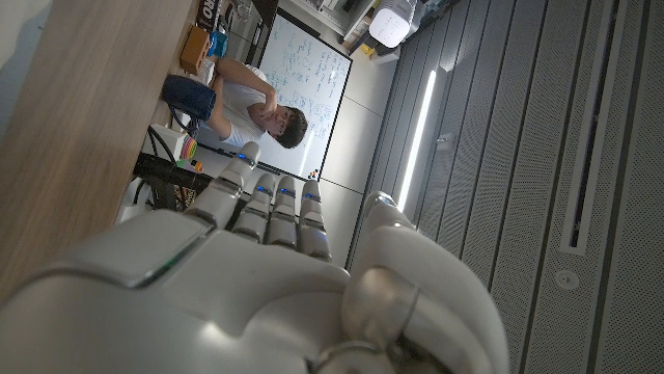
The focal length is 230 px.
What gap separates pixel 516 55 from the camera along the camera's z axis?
151.6cm

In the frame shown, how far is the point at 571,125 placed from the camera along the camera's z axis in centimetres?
115.5

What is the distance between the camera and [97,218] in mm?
326

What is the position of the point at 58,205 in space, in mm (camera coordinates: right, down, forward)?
(-285, 12, 244)

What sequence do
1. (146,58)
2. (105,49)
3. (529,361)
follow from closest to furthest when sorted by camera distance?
1. (105,49)
2. (146,58)
3. (529,361)

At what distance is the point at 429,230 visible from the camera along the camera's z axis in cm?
175.3

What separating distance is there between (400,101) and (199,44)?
2.27 m

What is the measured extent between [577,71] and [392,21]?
124.2 centimetres

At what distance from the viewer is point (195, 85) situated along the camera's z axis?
1.894ft

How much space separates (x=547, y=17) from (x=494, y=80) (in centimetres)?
37.5

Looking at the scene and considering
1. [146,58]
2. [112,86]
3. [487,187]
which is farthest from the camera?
[487,187]

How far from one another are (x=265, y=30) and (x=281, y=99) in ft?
1.75

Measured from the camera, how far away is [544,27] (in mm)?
1398

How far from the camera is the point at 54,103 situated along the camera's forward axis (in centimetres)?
20.3

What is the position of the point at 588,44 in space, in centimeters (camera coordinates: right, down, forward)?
(133.3, -69.9, 117.5)

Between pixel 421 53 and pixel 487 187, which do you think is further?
pixel 421 53

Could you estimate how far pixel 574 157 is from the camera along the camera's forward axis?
110.9 cm

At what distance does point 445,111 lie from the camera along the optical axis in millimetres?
1935

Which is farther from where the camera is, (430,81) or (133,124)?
(430,81)

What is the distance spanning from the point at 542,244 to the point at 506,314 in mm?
368

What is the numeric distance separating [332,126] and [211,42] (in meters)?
1.56

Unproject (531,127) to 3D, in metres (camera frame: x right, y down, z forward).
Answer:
(1.170, -0.345, 1.317)

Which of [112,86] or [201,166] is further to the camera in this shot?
[201,166]
